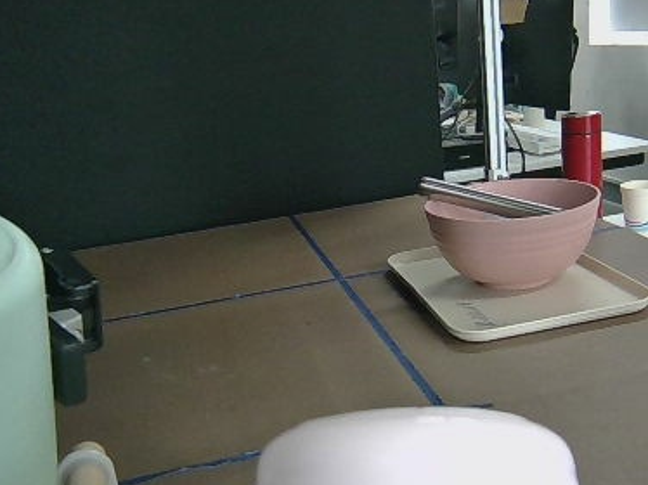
Prompt: Checking: how far is the spot at x=231, y=181 from my camera right now?
A. 2.2 feet
B. 4.5 feet
Response: B. 4.5 feet

Prompt: From this vantage point, how far off is the spot at x=210, y=186?
A. 26.4 feet
B. 14.7 feet
C. 8.2 feet
D. 4.5 feet
Response: D. 4.5 feet

Prompt: From the camera, how far is the spot at x=220, y=316?
A. 5.0 feet
B. 3.1 feet
C. 8.2 feet
Response: B. 3.1 feet

Prompt: Give me the depth of the spot at x=267, y=148.
A. 4.5 feet
B. 17.5 feet
C. 8.9 feet
Response: A. 4.5 feet

